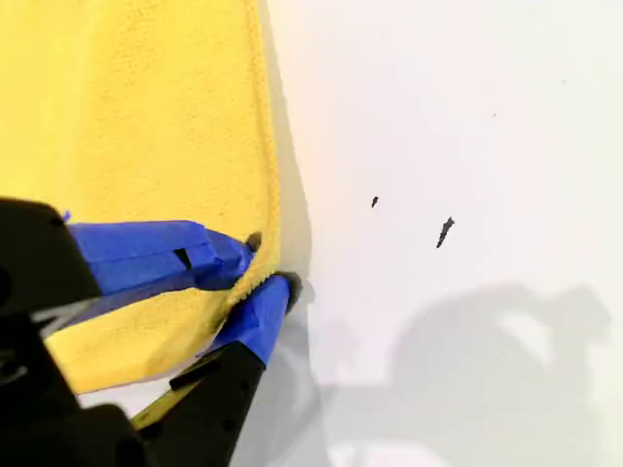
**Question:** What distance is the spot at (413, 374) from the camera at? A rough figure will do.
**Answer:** 142 mm

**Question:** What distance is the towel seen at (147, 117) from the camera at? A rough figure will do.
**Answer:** 163 mm

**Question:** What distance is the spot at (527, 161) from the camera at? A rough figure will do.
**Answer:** 129 mm

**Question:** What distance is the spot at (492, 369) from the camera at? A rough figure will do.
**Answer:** 134 mm

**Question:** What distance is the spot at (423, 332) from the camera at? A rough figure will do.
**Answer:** 141 mm

